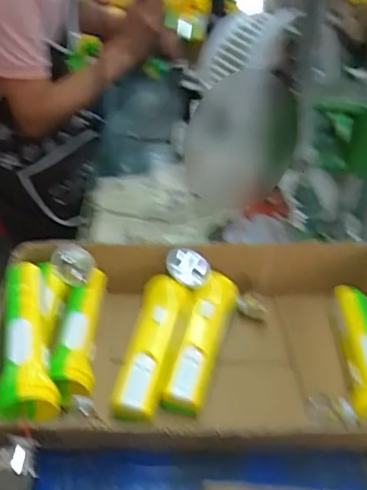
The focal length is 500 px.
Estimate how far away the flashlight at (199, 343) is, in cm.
54.4
